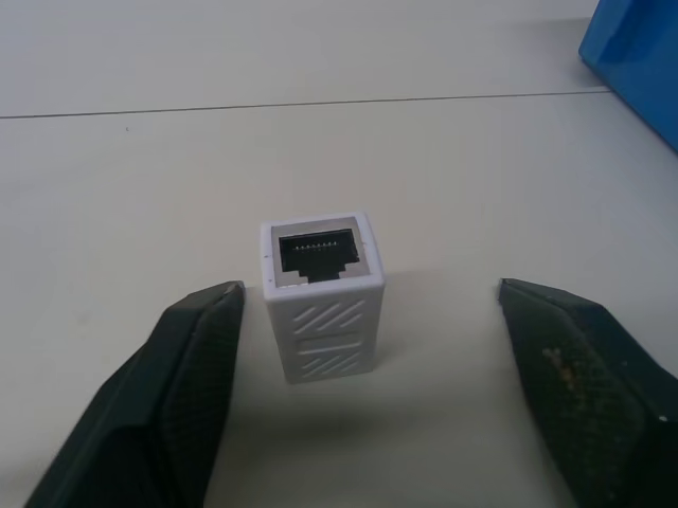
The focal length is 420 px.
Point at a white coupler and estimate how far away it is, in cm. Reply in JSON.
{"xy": [321, 298], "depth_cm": 7.7}
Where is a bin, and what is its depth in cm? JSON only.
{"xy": [638, 41], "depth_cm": 15.5}
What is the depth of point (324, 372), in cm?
9.4
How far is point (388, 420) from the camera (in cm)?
9.1
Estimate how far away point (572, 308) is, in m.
0.072
